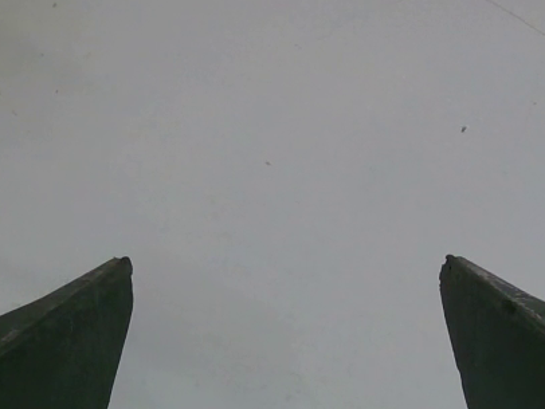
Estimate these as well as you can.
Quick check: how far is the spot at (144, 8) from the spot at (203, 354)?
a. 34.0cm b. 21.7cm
b. 21.7cm
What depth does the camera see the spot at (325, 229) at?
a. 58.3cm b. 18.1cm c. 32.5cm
c. 32.5cm
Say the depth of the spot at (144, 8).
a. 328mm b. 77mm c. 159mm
a. 328mm
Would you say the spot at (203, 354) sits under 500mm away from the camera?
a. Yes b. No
a. Yes
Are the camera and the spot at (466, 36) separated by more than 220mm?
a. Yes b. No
a. Yes
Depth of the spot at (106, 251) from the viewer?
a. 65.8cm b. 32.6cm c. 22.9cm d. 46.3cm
b. 32.6cm
